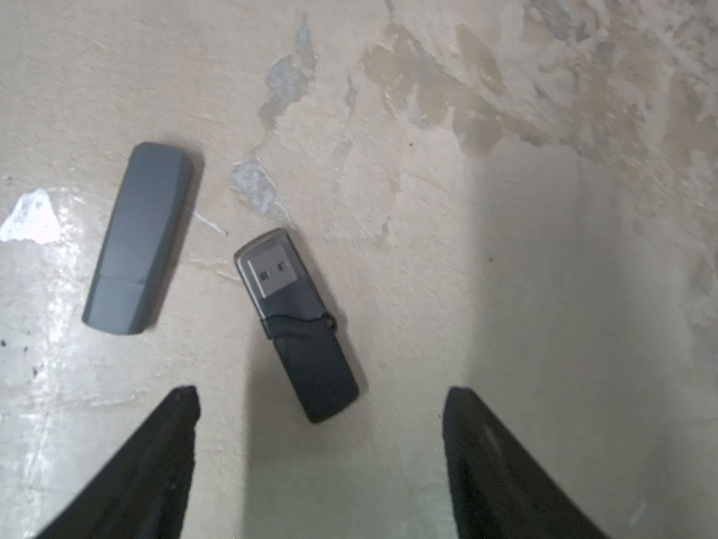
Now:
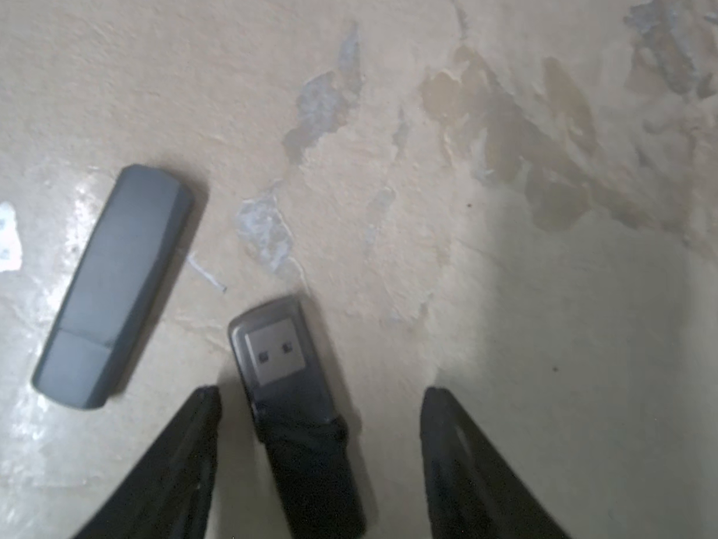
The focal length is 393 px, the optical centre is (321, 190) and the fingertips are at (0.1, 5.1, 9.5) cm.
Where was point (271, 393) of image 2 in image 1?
[272, 302]
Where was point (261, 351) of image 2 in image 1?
[261, 271]
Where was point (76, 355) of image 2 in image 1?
[116, 293]
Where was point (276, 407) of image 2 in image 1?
[278, 311]
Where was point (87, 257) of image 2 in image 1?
[113, 222]
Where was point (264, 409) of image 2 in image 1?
[269, 314]
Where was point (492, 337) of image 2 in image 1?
[440, 241]
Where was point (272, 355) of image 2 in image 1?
[271, 273]
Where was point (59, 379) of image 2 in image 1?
[105, 313]
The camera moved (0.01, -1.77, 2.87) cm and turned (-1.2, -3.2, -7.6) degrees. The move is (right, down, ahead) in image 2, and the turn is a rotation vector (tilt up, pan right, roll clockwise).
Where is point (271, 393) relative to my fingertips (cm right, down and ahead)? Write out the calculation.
Same point in image 1: (272, 302)
Lens distortion: small
Corrected for the turn = (272, 302) rotated by (1.2, 3.2, 7.6) degrees = (281, 287)
Shift in y = 287 - 393 = -106 px
Pixels from centre = 287 - 190 = 97 px
Depth = (focal length × move down - pixels from centre × move ahead) / shift = (393 × (-1.77) - 97 × 2.87) / (-106) = (-695.61 - 278.39) / (-106) = -974 / (-106) = 9.2 cm
Right of the camera ≈ -1.2 cm
Down from the camera ≈ 4.4 cm
Offset = (right, down, depth) - fingertips = (-1.2, 4.4, 9.2) - (0.1, 5.1, 9.5) = (-1.3, -0.7, -0.3) cm
If I closed now, would that point be between the fingertips? yes
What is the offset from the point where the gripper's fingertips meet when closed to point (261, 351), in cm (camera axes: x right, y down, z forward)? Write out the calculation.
Same point in image 1: (261, 271)
Lens distortion: small
Corrected for the turn = (261, 271) rotated by (1.2, 3.2, 7.6) degrees = (274, 255)
Shift in y = 255 - 351 = -96 px
Pixels from centre = 255 - 190 = 65 px
Depth = (focal length × move down - pixels from centre × move ahead) / shift = (393 × (-1.77) - 65 × 2.87) / (-96) = (-695.61 - 186.55) / (-96) = -882.16 / (-96) = 9.2 cm
Right of the camera ≈ -1.4 cm
Down from the camera ≈ 3.5 cm
Offset = (right, down, depth) - fingertips = (-1.4, 3.5, 9.2) - (0.1, 5.1, 9.5) = (-1.5, -1.6, -0.3) cm
If I closed now, would that point be between the fingertips? maybe
